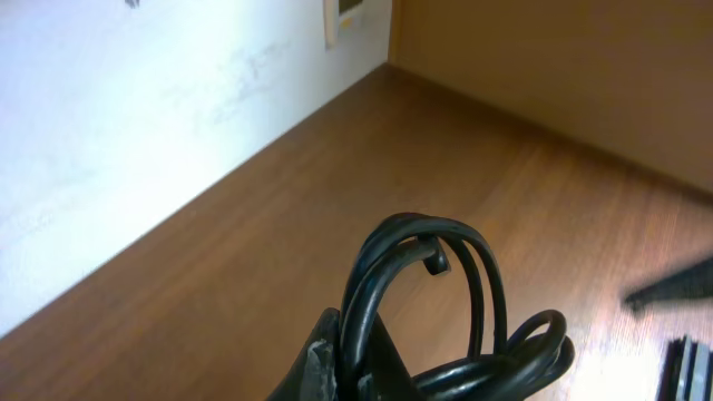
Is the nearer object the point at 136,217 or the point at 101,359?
the point at 101,359

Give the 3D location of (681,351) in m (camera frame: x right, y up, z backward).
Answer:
(0.440, -0.204, -0.487)

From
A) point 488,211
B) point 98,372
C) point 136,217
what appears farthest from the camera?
point 488,211

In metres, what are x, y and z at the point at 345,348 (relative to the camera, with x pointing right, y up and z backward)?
(-0.002, -0.029, -0.072)

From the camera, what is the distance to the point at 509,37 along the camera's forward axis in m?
0.751

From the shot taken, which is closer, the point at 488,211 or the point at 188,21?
the point at 188,21

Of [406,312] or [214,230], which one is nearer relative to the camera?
[406,312]

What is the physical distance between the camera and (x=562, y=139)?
0.776 meters

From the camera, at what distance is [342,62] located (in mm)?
819

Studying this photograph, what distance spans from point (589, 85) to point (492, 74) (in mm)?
196

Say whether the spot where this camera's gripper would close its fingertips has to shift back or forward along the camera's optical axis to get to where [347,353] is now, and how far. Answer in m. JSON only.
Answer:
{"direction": "back", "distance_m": 0.024}

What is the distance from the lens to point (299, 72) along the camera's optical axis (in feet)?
2.365

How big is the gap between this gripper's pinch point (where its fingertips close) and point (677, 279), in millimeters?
153

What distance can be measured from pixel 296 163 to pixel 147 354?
0.404 metres

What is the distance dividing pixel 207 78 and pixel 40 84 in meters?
0.212

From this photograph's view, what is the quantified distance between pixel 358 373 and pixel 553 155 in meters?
0.798

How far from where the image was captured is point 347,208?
0.650 metres

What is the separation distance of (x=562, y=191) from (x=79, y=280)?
32.97 inches

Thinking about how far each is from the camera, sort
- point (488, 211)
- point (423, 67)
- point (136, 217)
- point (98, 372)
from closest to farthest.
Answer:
1. point (98, 372)
2. point (136, 217)
3. point (488, 211)
4. point (423, 67)

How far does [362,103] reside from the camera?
85.4cm

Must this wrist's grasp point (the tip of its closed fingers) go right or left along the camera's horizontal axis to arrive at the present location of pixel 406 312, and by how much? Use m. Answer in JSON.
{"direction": "right", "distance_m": 0.072}

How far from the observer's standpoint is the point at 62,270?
1.712ft

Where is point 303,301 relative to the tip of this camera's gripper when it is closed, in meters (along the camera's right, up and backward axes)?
(-0.079, -0.115, -0.442)

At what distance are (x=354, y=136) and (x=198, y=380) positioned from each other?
1.719 ft

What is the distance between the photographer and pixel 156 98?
0.512 metres

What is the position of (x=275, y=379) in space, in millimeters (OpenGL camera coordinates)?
(-106, -232, -468)

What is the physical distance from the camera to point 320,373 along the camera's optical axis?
6.2 cm
